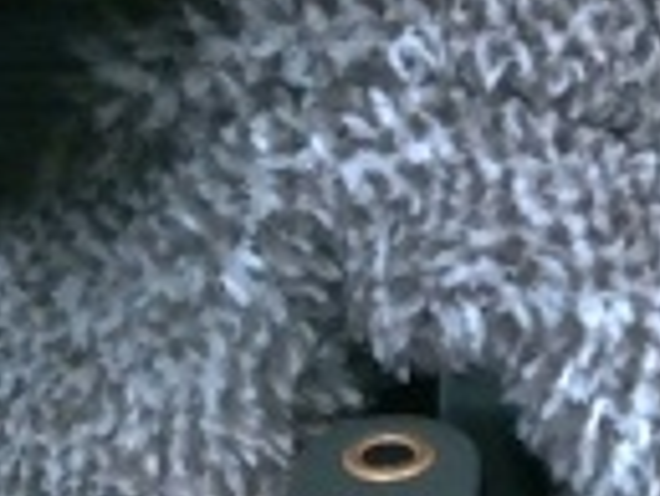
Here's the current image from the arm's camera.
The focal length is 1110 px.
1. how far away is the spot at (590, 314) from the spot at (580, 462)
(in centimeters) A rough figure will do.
~1 centimeter
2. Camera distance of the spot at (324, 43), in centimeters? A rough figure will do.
It's roughly 9 centimeters from the lens.
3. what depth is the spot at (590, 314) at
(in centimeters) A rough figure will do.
Close to 8 centimeters.
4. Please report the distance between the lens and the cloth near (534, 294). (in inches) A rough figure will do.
Its depth is about 3 inches.
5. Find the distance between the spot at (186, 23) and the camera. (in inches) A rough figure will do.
I'd estimate 4 inches.
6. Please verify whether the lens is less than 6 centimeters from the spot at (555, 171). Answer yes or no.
no
